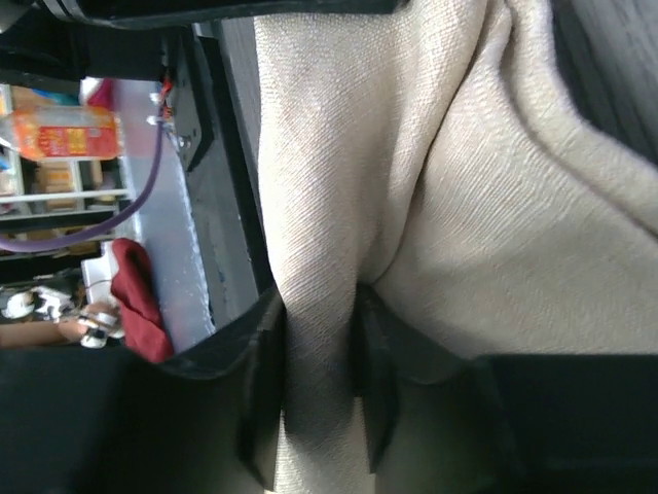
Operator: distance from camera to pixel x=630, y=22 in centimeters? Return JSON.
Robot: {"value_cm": 7.2}
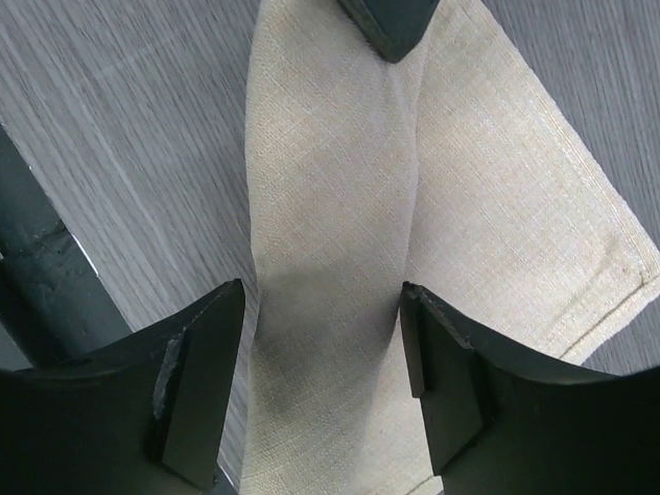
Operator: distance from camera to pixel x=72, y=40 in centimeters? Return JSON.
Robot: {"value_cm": 13.9}
